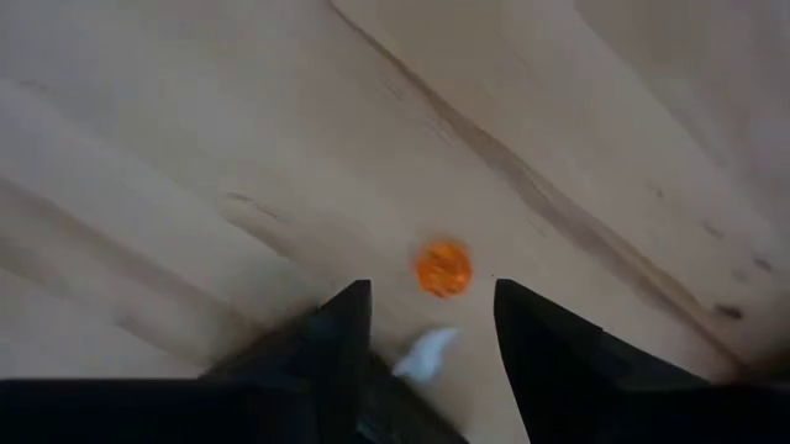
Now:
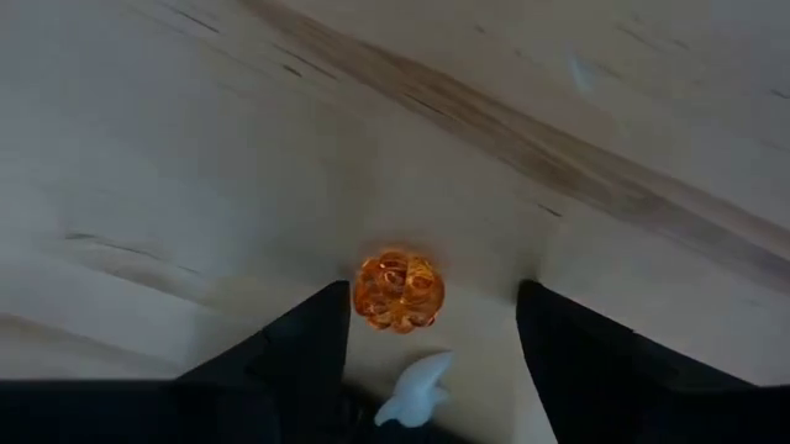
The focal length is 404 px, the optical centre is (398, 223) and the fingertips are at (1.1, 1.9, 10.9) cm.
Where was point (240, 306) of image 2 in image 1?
[320, 268]
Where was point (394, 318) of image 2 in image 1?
[438, 285]
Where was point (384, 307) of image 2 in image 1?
[434, 277]
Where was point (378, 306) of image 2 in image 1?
[426, 276]
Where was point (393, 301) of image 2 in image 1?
[437, 273]
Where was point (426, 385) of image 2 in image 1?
[434, 350]
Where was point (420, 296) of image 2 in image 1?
[455, 272]
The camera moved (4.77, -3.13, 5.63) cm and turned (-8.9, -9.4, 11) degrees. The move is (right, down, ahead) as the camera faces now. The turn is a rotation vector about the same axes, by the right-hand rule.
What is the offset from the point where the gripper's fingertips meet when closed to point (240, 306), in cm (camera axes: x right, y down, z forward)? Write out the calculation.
In image 1: (320, 268)
Lens distortion: small
Corrected for the turn = (320, 268) rotated by (8.9, 9.4, -11) degrees = (391, 213)
Disparity in x = 391 - 240 = 151 px
Pixels from centre = 391 - 398 = -7 px
Depth = (focal length × move right - pixels from centre × move ahead) / disparity = (404 × 4.77 - (-7) × 5.63) / 151 = (1927.08 - (-39.41)) / 151 = 1966.49 / 151 = 13.0 cm
Right of the camera = (x - centre x) × depth / focal length = (240 - 398) × 13.0 / 404 = -5.1 cm
Down from the camera = (y - centre y) × depth / focal length = (306 - 223) × 13.0 / 404 = 2.7 cm
Offset = (right, down, depth) - fingertips = (-5.1, 2.7, 13.0) - (1.1, 1.9, 10.9) = (-6.2, 0.8, 2.1) cm
If I closed now, would that point be between the fingertips? no
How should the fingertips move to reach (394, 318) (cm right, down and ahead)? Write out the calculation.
In image 1: (438, 285)
Lens distortion: small
Corrected for the turn = (438, 285) rotated by (8.9, 9.4, -11) degrees = (511, 208)
Disparity in x = 511 - 394 = 117 px
Pixels from centre = 511 - 398 = 113 px
Depth = (focal length × move right - pixels from centre × move ahead) / disparity = (404 × 4.77 - 113 × 5.63) / 117 = (1927.08 - 636.19) / 117 = 1290.89 / 117 = 11.0 cm
Right of the camera = (x - centre x) × depth / focal length = (394 - 398) × 11.0 / 404 = -0.1 cm
Down from the camera = (y - centre y) × depth / focal length = (318 - 223) × 11.0 / 404 = 2.6 cm
Offset = (right, down, depth) - fingertips = (-0.1, 2.6, 11.0) - (1.1, 1.9, 10.9) = (-1.2, 0.7, 0.1) cm
If I closed now, would that point be between the fingertips? yes
